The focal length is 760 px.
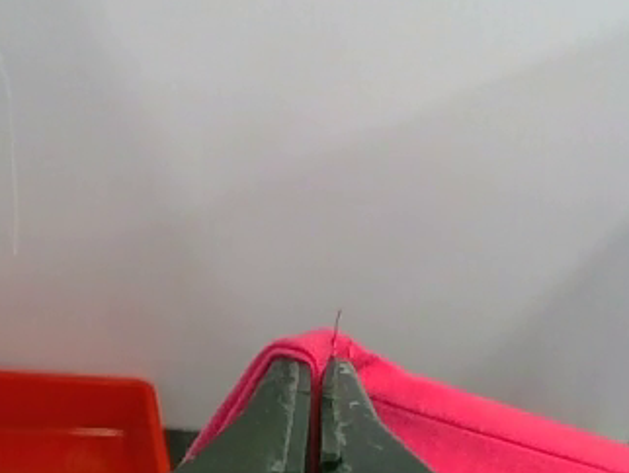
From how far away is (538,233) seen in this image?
3.127 ft

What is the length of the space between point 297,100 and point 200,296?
25.9cm

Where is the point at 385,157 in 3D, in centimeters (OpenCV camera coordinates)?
(8.0, -8.7, 85.3)

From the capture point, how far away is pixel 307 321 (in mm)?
947

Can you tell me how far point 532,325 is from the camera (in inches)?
40.66

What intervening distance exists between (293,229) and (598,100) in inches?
14.94

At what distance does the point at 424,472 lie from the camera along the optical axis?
87 millimetres

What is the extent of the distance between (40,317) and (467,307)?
1.730 ft

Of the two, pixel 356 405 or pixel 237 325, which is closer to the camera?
pixel 356 405

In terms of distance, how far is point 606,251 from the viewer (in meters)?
0.992

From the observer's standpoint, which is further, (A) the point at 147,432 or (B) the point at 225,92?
(A) the point at 147,432

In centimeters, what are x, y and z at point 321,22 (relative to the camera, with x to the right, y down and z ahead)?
(0.7, -21.0, 76.1)

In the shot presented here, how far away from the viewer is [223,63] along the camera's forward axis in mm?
761

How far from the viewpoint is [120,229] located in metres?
0.829

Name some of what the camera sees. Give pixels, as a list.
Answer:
- pink t-shirt (583, 472)

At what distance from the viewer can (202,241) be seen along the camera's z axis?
85.8cm

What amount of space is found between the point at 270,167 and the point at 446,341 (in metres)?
0.361

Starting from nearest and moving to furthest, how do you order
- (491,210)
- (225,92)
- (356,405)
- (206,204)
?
(356,405) < (225,92) < (206,204) < (491,210)
